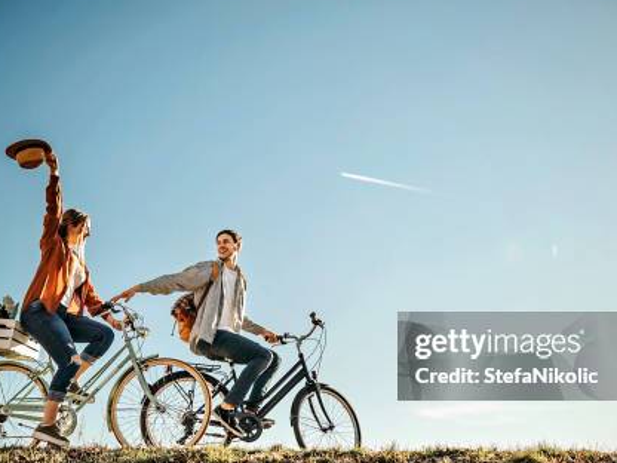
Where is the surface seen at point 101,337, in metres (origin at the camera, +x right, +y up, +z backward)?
(-2.62, -1.35, -9.47)

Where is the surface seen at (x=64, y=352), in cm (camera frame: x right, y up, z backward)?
(-298, -148, -912)

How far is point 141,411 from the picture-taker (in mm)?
9608

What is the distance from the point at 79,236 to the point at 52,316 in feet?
3.56

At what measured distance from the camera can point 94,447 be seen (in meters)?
9.49

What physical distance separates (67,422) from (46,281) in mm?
1825

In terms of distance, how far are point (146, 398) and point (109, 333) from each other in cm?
98

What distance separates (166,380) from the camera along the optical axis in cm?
968

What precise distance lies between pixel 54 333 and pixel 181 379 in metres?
1.72

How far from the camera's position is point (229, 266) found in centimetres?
1005

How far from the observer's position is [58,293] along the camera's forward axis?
922 cm

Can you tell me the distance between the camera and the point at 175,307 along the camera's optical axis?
32.6ft

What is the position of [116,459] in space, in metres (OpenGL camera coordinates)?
(-2.27, -2.69, -8.78)

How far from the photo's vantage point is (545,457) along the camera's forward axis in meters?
9.42

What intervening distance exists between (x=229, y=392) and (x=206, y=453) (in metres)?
0.86

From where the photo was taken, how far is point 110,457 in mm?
8871

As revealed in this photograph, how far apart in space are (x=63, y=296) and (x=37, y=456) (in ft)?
6.33

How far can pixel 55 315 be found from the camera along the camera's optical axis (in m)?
9.27
